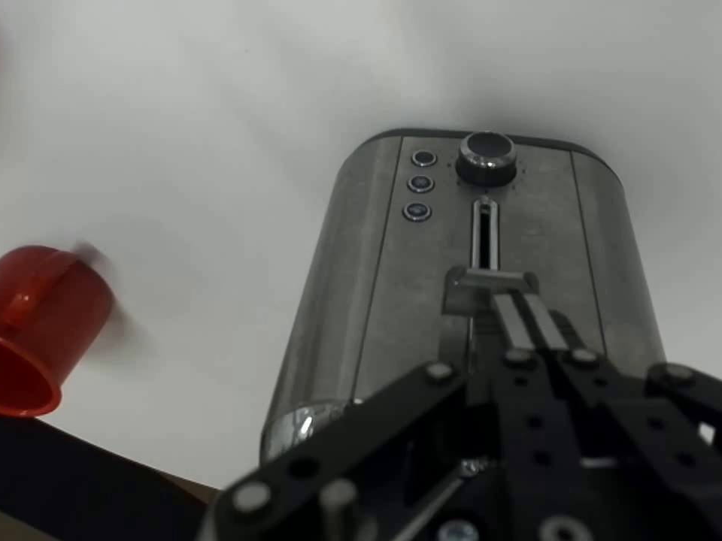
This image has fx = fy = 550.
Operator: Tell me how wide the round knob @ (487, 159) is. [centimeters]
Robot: About 2.5 cm.
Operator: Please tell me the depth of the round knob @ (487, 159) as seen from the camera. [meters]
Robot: Somewhere near 0.234 m.
